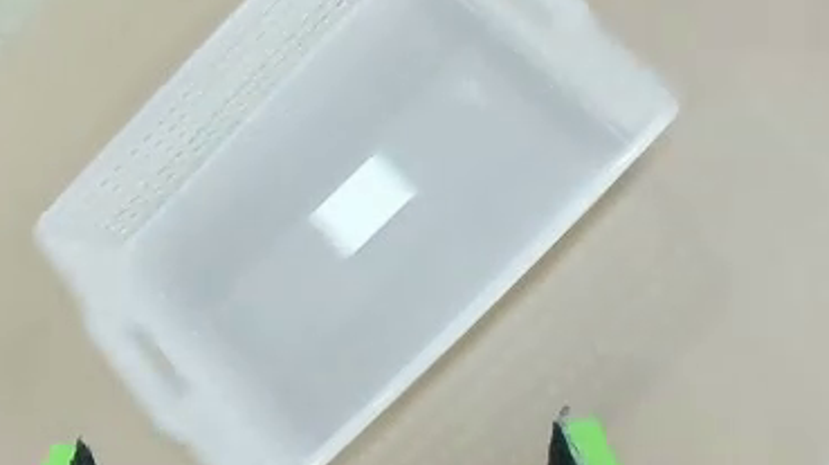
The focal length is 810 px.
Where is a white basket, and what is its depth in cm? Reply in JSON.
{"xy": [414, 108], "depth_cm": 47.6}
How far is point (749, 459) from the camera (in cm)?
38.2
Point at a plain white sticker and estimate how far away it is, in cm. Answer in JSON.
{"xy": [378, 192], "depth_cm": 47.5}
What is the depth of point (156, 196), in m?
0.506
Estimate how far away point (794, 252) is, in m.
0.393
